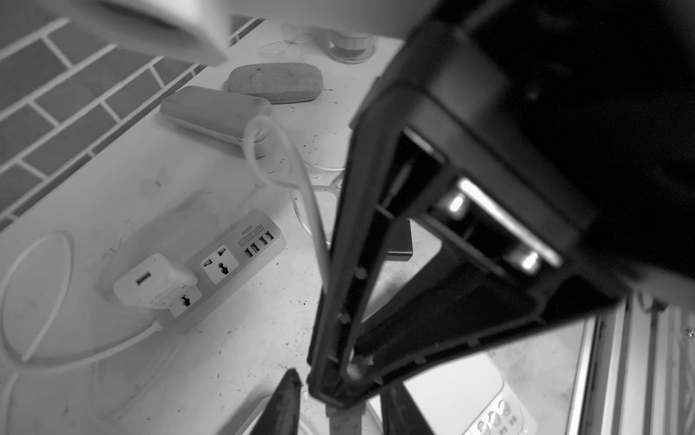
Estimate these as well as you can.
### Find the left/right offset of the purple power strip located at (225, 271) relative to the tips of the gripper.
Estimate: 13.1 centimetres to the left.

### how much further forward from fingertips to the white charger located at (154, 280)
About 11.5 centimetres.

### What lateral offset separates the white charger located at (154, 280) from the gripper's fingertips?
It's 16.6 centimetres to the left.

